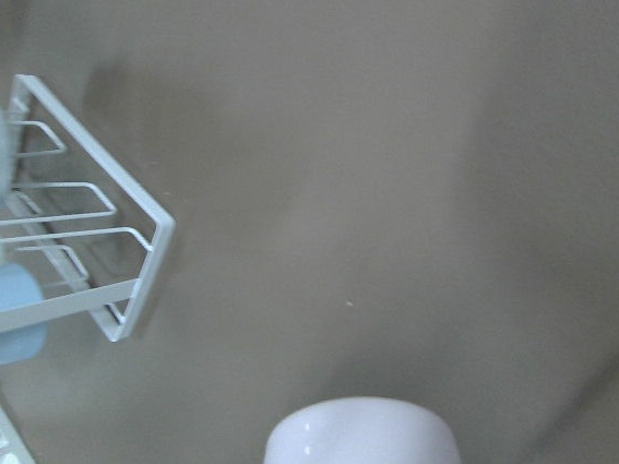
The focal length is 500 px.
Which is nearer to the camera, would you say: the spot at x=233, y=212 or the spot at x=56, y=11? Answer in a sentence. -> Out of the spot at x=233, y=212 and the spot at x=56, y=11, closest to the camera is the spot at x=233, y=212.
Which is nearer to the camera, would you say: the spot at x=514, y=69 or the spot at x=187, y=10? Answer in a sentence. -> Out of the spot at x=514, y=69 and the spot at x=187, y=10, closest to the camera is the spot at x=514, y=69.
What distance is the spot at x=498, y=269 from the camera at (centimetres)? Answer in a sentence. -> As far as I can tell, the spot at x=498, y=269 is 25.2 cm from the camera.
Find the distance between the spot at x=233, y=212 and the spot at x=187, y=10. In centimetres, please. Answer in a sentence. -> The real-world distance between the spot at x=233, y=212 and the spot at x=187, y=10 is approximately 14.5 cm.
What distance separates the spot at x=560, y=340 from the camera (centimetres)? Answer in a sentence. -> As far as I can tell, the spot at x=560, y=340 is 24.0 cm from the camera.
Need depth of the spot at x=483, y=286 from the camera. In centimetres, please. Answer in a sentence. -> From where the picture was taken, the spot at x=483, y=286 is about 25.8 cm away.
